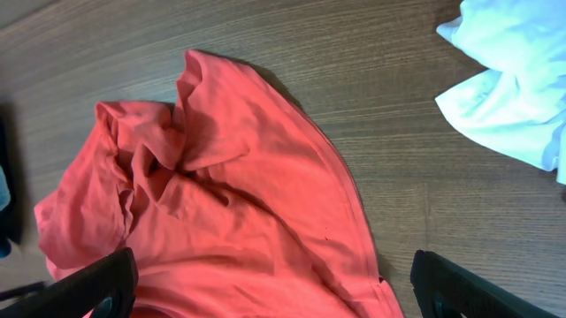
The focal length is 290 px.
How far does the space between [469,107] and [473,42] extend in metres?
0.049

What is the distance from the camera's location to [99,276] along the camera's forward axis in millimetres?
75

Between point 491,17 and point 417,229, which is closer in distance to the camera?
point 491,17

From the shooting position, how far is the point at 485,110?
22.4cm

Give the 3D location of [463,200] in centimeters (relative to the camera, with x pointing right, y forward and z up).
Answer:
(15.6, 24.3, -3.6)

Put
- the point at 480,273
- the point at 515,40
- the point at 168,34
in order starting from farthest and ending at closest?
the point at 168,34
the point at 480,273
the point at 515,40

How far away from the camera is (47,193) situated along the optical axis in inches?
18.25

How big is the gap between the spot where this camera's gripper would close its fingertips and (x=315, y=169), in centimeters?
19.7

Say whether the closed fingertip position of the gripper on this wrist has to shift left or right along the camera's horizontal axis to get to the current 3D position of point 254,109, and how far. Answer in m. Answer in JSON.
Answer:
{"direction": "left", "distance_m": 0.027}

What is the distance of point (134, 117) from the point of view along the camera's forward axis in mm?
343

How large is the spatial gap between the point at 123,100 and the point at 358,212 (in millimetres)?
325

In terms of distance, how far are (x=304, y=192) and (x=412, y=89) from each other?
139 millimetres

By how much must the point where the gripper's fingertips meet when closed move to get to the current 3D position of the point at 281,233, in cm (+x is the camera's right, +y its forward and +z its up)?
(0.2, 21.0, -4.5)

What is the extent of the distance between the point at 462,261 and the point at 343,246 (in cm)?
10.3

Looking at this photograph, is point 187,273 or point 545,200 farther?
point 187,273

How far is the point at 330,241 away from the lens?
0.955 feet

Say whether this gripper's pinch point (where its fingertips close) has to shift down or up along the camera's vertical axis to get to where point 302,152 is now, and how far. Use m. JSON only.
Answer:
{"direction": "up", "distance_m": 0.041}

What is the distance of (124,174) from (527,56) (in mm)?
417

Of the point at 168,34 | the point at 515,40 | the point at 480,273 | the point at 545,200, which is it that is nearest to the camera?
the point at 515,40

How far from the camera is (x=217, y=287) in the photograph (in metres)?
0.348

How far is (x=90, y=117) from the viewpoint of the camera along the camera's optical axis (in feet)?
1.323

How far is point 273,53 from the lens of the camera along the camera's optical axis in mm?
290

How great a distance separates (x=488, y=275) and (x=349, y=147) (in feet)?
0.526

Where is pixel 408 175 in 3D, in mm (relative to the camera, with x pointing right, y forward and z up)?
(115, 257, -15)

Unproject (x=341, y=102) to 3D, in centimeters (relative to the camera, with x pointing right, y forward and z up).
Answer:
(5.8, 27.1, 5.2)

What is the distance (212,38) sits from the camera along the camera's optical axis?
0.314m

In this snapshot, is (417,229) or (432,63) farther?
(417,229)
